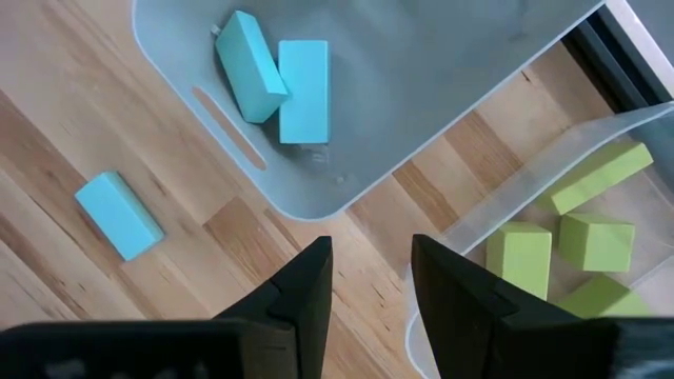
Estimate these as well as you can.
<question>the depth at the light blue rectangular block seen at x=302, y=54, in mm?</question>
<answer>around 201 mm</answer>
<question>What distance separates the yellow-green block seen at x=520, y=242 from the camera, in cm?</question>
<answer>around 21.2 cm</answer>
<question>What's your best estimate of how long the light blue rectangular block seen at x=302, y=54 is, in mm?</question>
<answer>around 60 mm</answer>
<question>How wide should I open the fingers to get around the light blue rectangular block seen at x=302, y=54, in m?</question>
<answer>around 0.024 m</answer>
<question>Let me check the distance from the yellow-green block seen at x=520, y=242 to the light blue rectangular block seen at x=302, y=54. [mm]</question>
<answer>around 177 mm</answer>
